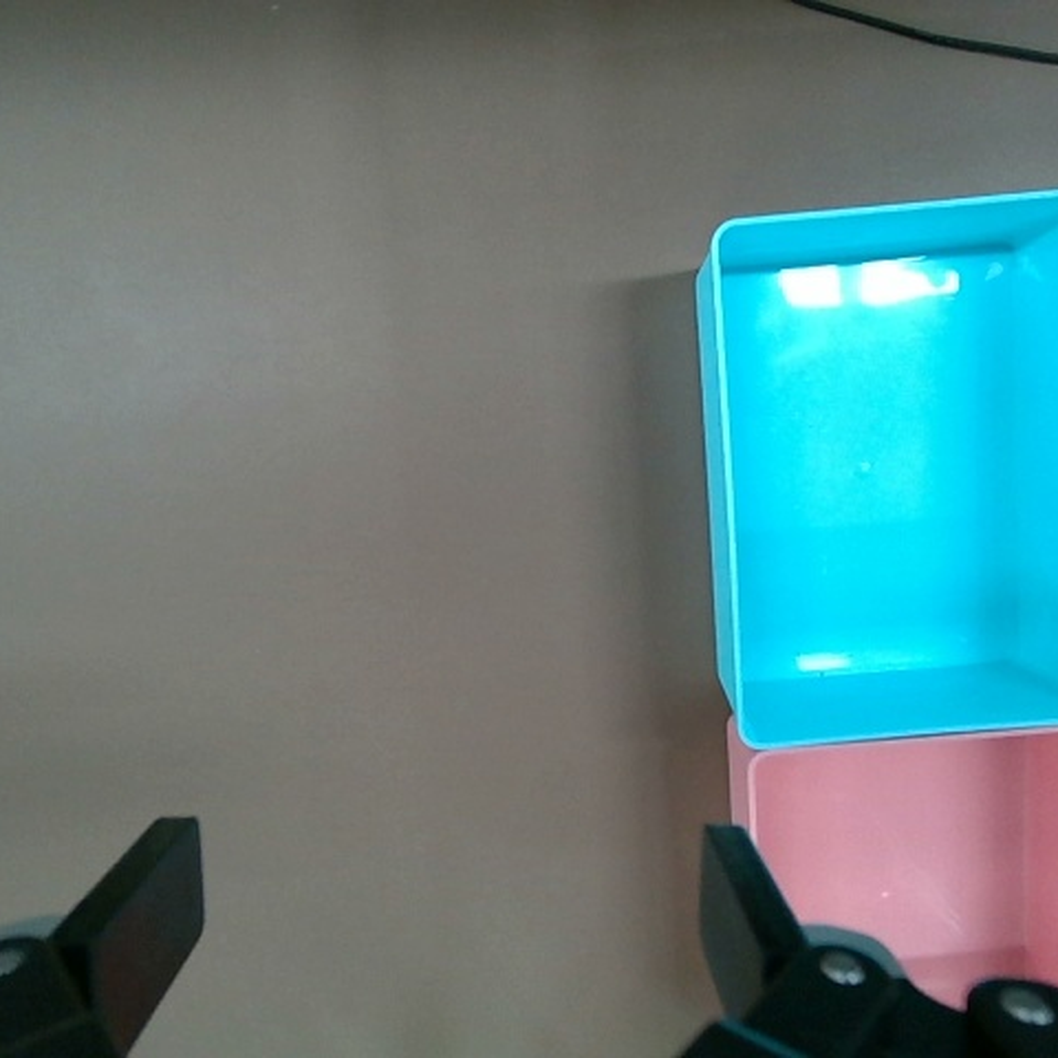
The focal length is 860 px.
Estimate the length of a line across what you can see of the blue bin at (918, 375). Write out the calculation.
Actual size ≈ 32.4 cm
Edge pixels: (911, 207), (940, 733)
Size in pixels = √((940 − 911)² + (733 − 207)²) = 527 px
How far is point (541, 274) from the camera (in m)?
0.591
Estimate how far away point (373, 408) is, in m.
0.604
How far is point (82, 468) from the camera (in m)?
0.613
